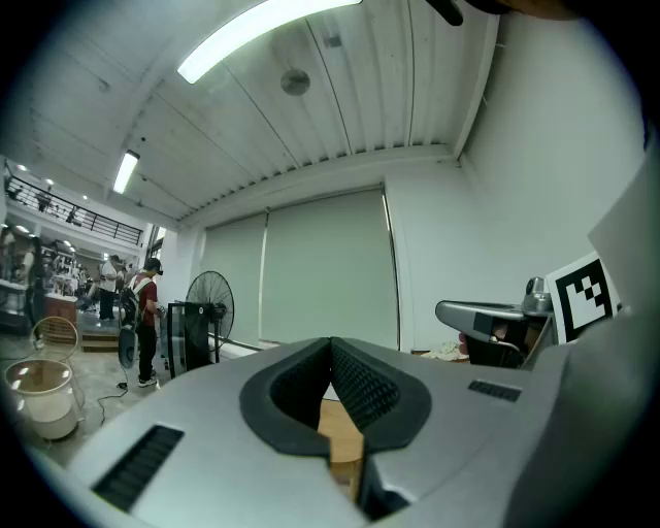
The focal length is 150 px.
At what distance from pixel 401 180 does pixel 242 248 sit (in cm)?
265.3

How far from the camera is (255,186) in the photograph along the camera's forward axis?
2.319 meters

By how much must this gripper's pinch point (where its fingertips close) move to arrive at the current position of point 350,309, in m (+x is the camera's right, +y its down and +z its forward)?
(0.220, 0.538, 1.660)

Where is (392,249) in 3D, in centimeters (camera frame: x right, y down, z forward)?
(73.3, -12.5, 177.9)

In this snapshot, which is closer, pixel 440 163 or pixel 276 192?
pixel 440 163

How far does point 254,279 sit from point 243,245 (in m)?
0.680

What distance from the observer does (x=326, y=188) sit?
84.55 inches

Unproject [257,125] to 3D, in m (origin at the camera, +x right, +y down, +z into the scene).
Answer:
(-0.828, -1.519, 1.341)

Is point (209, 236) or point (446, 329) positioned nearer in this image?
point (446, 329)

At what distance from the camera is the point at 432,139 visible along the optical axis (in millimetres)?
1552

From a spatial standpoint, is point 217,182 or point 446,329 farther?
point 217,182

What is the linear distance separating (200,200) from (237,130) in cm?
197.4

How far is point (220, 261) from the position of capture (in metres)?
2.635

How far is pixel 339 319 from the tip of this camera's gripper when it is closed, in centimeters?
179.8

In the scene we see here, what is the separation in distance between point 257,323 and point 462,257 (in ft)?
9.049

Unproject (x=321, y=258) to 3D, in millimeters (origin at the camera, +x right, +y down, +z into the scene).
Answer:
(-123, -16, 2019)

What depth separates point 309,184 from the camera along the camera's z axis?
2088 mm

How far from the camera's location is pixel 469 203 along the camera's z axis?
1430mm

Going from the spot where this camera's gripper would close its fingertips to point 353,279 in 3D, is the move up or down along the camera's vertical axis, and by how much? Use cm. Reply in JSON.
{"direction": "down", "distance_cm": 19.1}

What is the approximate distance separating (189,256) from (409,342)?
427.2 cm

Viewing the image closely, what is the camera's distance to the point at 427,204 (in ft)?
5.195

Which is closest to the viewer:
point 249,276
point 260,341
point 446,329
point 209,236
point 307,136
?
point 446,329

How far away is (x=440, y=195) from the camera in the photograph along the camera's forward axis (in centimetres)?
155.8

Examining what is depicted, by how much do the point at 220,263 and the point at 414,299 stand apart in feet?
10.488

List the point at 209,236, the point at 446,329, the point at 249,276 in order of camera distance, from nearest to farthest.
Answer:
the point at 446,329, the point at 249,276, the point at 209,236

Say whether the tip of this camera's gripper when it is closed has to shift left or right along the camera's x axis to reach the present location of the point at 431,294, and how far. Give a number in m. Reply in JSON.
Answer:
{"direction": "right", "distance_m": 0.987}

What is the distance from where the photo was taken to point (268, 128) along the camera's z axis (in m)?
1.411
